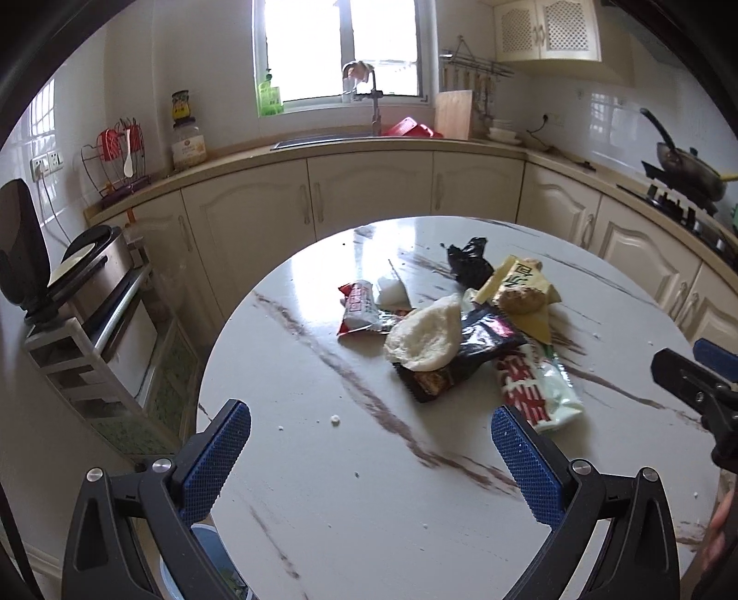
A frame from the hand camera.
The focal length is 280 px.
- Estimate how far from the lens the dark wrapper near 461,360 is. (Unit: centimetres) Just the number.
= 21.1
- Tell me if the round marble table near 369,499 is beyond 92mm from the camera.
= Yes.
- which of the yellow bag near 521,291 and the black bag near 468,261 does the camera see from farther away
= black bag
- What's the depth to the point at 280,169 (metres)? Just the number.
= 0.774
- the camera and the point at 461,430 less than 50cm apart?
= Yes.
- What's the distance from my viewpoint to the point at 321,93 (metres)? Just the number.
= 1.093
